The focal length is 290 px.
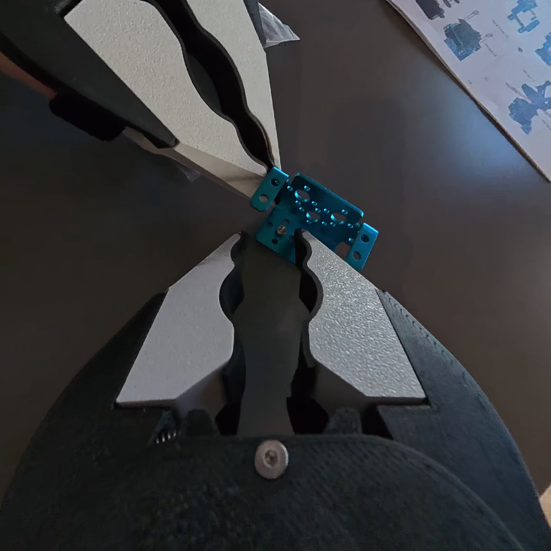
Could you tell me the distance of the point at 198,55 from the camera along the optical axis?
10.9 cm

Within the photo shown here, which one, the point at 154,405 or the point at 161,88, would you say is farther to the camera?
the point at 161,88

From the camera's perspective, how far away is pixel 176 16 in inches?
3.72

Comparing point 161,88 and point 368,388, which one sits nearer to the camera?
point 368,388

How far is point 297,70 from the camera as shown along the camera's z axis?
0.624 feet

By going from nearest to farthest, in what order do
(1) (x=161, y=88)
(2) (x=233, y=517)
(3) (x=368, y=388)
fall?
(2) (x=233, y=517)
(3) (x=368, y=388)
(1) (x=161, y=88)

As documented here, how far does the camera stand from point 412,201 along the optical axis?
192 millimetres

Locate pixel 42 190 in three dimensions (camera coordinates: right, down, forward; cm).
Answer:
(-11.5, -4.2, 13.9)

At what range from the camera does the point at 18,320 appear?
127mm

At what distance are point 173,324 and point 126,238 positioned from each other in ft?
0.272

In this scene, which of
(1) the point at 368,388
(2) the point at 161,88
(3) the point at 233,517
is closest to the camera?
(3) the point at 233,517

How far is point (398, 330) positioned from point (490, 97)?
26.7 centimetres

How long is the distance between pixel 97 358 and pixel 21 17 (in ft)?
0.281

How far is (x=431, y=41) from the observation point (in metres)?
0.227

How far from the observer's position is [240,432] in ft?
0.463

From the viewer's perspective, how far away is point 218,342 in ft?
0.257

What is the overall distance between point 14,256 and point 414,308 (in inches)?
8.34

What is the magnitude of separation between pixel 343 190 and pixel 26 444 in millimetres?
200

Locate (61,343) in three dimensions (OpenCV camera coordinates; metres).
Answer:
(-0.095, 0.030, 0.130)

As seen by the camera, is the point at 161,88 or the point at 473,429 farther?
the point at 161,88

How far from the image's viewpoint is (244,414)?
0.468 feet

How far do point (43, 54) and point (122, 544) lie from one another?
4.17 inches

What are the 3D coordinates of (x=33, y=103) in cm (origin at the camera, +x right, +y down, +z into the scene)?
(-12.7, -9.0, 14.6)
